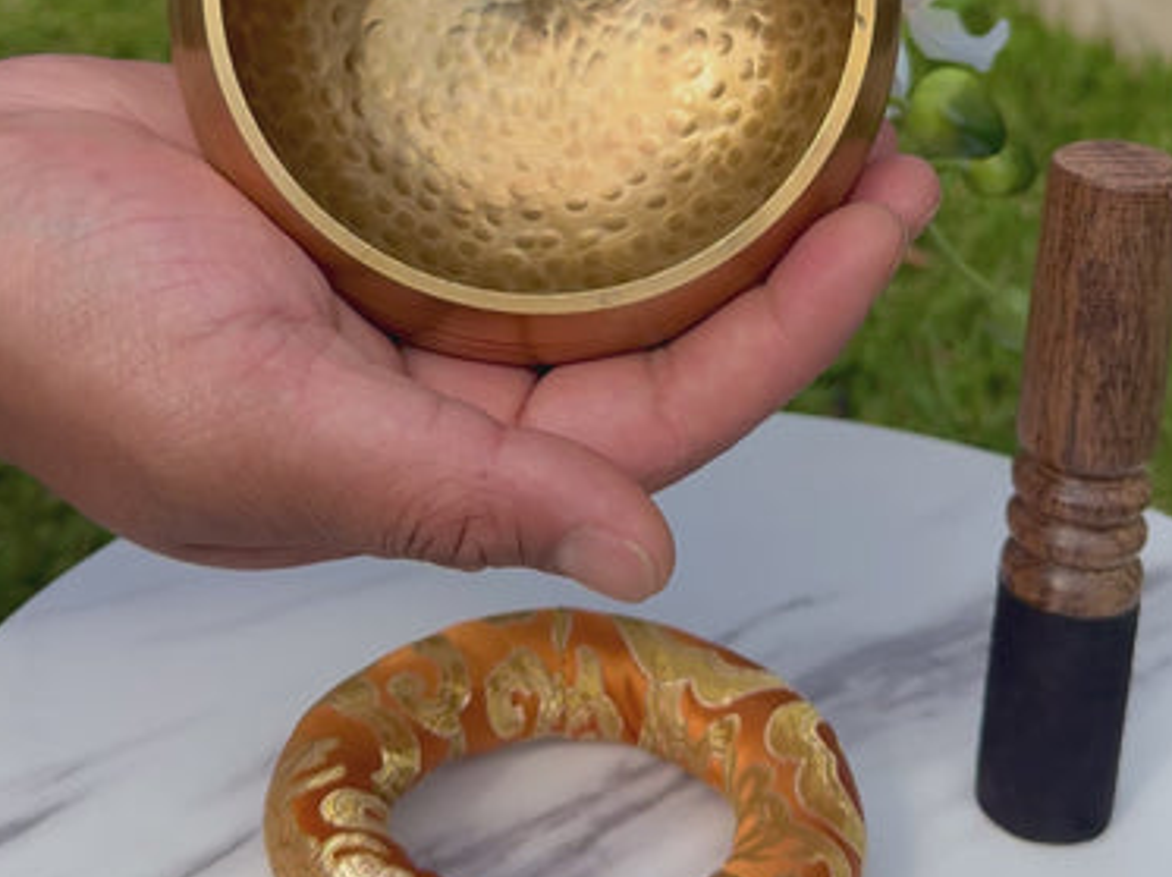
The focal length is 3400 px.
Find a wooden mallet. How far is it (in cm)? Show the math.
Pixel: (1079, 488)
Opposite edges: (1041, 834), (1123, 149)
Apparent span = √((1123 - 1041)² + (834 - 149)²) = 690 px
Real span ≈ 11.6 cm
Distance = focal length × real span / apparent span = 3400 × 11.6 / 690 = 57.2 cm
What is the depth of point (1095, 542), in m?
0.572
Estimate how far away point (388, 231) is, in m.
0.559
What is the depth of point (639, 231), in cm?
56.0
